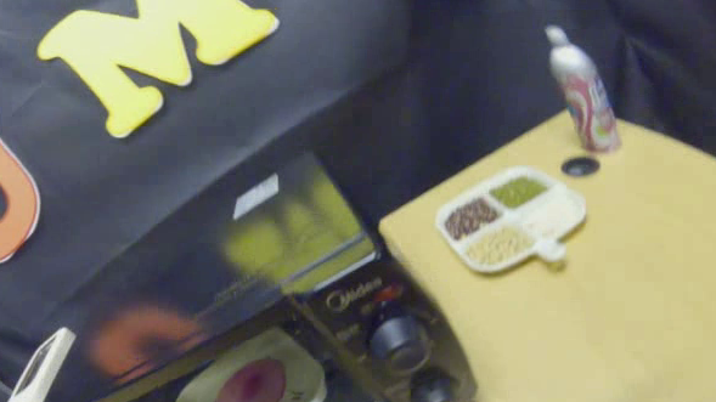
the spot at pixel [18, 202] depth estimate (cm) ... 51
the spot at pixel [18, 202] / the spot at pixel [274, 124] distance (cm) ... 49
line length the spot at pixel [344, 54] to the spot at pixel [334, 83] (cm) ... 6
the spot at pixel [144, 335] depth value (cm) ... 23
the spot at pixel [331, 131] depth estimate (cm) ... 61
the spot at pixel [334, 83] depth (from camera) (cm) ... 59
